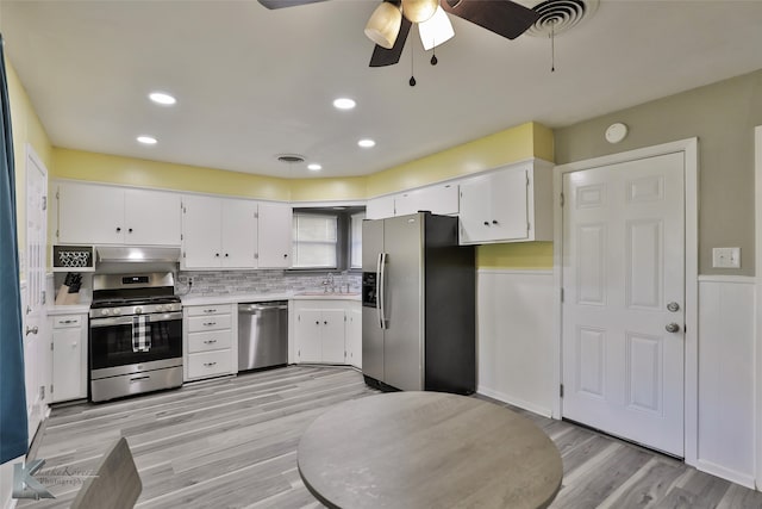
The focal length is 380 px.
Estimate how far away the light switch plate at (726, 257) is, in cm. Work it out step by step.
Edges: (712, 257), (740, 257)
True size ≈ 17.2 cm
Apparent size = 740 − 712 = 28 px
Distance = focal length × true size / apparent size = 380 × 17.2 / 28 = 233.4 cm
